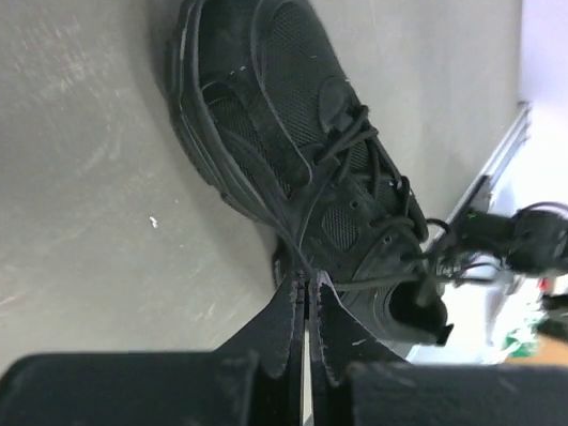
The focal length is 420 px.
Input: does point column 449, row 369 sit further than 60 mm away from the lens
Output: no
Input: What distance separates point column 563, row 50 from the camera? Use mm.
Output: 654 mm
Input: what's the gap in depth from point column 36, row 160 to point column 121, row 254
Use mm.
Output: 38 mm
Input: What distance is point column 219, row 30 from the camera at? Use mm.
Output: 186 mm
